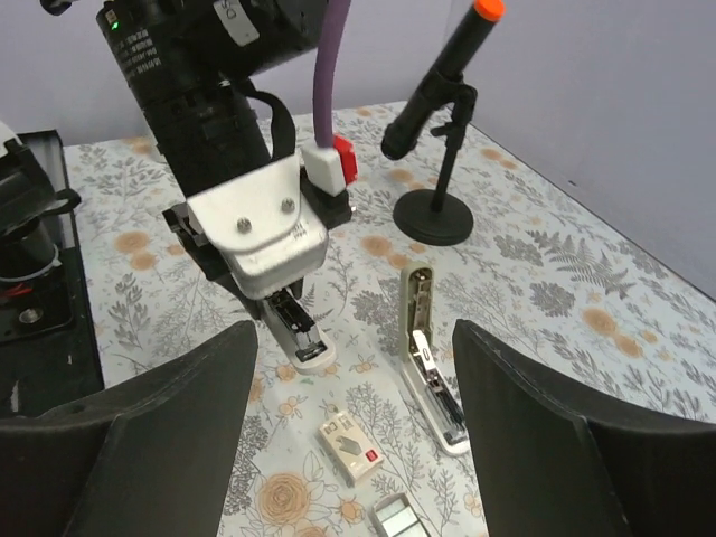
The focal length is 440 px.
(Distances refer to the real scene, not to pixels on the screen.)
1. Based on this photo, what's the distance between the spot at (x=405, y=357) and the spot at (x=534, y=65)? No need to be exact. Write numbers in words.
sixty centimetres
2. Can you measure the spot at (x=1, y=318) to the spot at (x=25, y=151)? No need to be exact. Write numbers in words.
seventeen centimetres
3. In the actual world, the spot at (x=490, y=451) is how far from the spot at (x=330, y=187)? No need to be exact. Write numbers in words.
eleven centimetres
